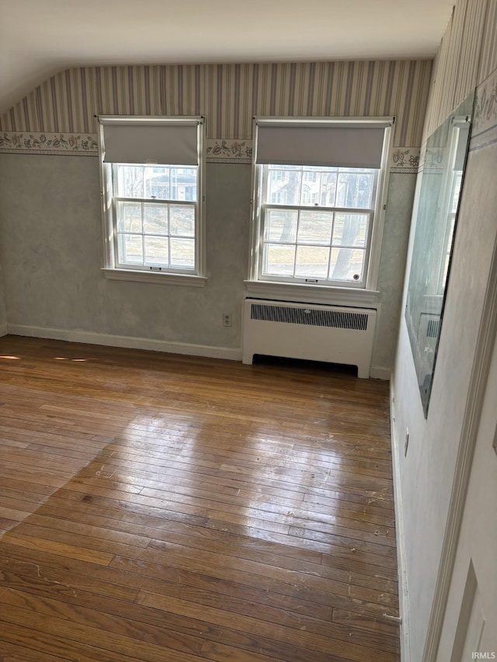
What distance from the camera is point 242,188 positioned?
4.05m

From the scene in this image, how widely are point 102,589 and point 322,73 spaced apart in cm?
376

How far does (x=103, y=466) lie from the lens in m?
2.71

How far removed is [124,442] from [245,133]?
2.70 meters

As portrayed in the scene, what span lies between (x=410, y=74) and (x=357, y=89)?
15.6 inches

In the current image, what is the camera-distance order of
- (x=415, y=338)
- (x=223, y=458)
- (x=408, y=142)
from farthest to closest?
(x=408, y=142) → (x=223, y=458) → (x=415, y=338)

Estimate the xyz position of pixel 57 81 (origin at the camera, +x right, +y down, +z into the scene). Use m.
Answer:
(-1.72, -2.24, 4.17)

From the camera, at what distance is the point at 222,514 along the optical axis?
2.36 metres

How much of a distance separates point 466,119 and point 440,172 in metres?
0.55

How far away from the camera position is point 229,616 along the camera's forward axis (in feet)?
5.92

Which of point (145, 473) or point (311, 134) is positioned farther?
point (311, 134)

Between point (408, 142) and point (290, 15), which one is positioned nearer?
point (290, 15)

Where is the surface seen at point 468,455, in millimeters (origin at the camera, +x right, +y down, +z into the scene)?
(517, 292, 1087)

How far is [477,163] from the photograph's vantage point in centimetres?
139

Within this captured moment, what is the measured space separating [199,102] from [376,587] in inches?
147

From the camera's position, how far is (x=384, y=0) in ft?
8.00

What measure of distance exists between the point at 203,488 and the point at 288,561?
66 cm

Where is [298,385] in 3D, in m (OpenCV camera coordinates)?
(0.43, 0.46, 3.95)

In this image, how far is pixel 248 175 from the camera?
402cm

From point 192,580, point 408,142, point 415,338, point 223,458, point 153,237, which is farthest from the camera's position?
point 153,237

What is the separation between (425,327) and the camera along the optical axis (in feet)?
6.76

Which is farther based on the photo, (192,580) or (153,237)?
(153,237)

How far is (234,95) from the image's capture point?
3.86 metres
